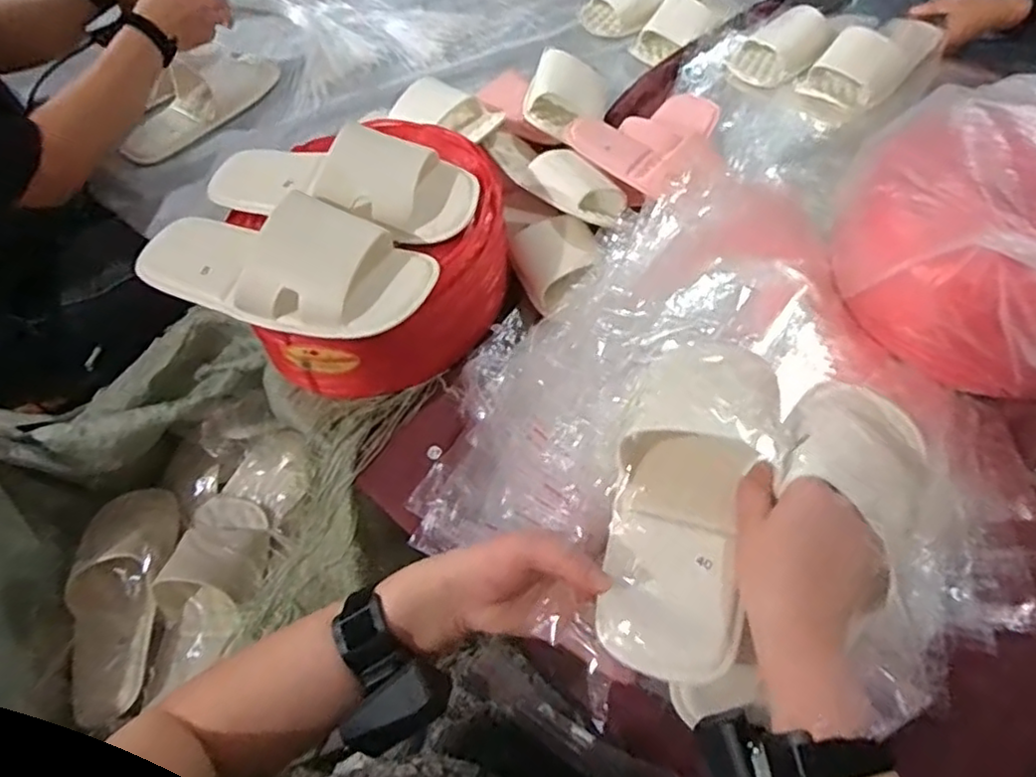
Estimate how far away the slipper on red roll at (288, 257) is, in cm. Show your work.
Opposite edges: (175, 222), (416, 311)
Real span ≈ 22.0 cm
Span in pixels = √((416 - 175)² + (311 - 222)²) = 257 px
Focal length ≈ 660 px
Distance from the camera = focal length · real span / span in pixels = 660 · 22.0 / 257 = 56.5 cm
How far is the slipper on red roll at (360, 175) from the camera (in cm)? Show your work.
Opposite edges: (223, 162), (476, 210)
Real span ≈ 24.4 cm
Span in pixels = √((476 - 223)² + (210 - 162)²) = 258 px
Distance from the camera = focal length · real span / span in pixels = 660 · 24.4 / 258 = 62.4 cm
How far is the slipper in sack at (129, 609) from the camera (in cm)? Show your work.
Opposite edges: (140, 489), (82, 729)
Real span ≈ 28.1 cm
Span in pixels = √((140 - 82)² + (729 - 489)²) = 247 px
Distance from the camera = focal length · real span / span in pixels = 660 · 28.1 / 247 = 75.1 cm
